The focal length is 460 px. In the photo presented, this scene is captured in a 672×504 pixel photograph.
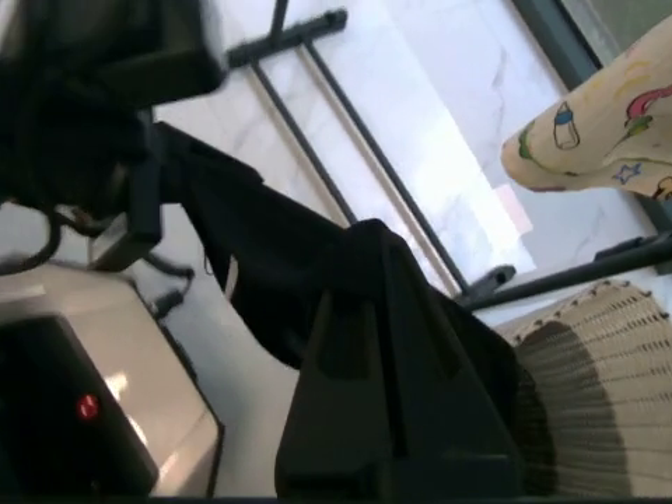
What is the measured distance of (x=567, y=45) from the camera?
1.206 meters

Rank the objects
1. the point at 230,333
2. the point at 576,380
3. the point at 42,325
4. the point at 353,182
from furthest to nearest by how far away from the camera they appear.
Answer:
the point at 353,182
the point at 230,333
the point at 576,380
the point at 42,325

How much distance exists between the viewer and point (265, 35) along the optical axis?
3.228ft

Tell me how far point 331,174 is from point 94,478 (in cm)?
69.2

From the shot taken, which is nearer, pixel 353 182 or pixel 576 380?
pixel 576 380

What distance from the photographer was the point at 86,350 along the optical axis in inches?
22.37

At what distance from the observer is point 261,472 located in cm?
82.2

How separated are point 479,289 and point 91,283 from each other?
74.8 centimetres

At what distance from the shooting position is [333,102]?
40.91 inches

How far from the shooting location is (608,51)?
46.50 inches

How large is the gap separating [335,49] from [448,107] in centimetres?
30.9

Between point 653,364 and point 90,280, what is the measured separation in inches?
30.20

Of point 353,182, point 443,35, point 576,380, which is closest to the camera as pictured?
point 576,380

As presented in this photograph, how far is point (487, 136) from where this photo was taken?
113.2 cm

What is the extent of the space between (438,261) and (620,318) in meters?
0.410

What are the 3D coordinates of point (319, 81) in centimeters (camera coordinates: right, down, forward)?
(-3.7, -39.2, 104.3)

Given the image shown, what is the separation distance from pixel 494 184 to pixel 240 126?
613 millimetres

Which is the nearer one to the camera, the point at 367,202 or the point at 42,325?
the point at 42,325

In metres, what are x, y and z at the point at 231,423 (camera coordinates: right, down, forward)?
(-0.190, 0.313, 0.827)

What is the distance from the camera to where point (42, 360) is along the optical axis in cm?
55.4

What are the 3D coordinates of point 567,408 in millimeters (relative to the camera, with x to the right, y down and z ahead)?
(389, 262, 761)

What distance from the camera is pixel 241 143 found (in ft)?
3.144

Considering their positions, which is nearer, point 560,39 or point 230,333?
point 230,333
